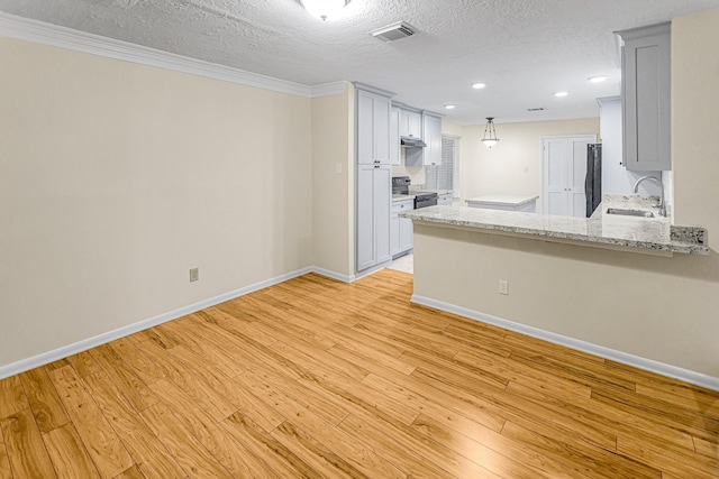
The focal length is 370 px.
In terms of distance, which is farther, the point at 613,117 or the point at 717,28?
the point at 613,117

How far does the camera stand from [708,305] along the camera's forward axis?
2279 millimetres

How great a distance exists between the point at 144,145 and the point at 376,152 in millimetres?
2615

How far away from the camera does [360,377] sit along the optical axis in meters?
2.44

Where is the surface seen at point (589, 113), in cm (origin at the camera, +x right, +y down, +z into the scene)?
(410, -225, 654)

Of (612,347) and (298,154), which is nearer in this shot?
(612,347)

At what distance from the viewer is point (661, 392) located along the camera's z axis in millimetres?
2246

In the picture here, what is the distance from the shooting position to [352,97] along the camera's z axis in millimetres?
4184

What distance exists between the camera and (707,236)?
2.27 metres

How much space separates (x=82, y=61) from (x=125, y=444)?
2650 mm

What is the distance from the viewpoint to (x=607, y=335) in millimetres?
2637

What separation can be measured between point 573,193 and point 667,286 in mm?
5350

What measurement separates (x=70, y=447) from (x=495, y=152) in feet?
26.4

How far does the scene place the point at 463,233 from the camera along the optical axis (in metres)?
3.32

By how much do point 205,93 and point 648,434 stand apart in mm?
4114

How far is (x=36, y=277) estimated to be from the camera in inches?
103

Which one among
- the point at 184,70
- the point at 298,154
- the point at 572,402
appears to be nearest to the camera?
the point at 572,402

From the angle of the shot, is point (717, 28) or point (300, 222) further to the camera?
point (300, 222)

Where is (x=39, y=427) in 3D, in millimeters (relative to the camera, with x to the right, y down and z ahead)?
(-1736, 1025, 1987)

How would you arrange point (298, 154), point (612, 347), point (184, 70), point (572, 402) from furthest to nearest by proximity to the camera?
point (298, 154)
point (184, 70)
point (612, 347)
point (572, 402)

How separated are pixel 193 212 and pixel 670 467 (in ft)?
12.3

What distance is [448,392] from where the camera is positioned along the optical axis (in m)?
2.27

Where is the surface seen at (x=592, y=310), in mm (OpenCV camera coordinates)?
(1705, 518, 2676)
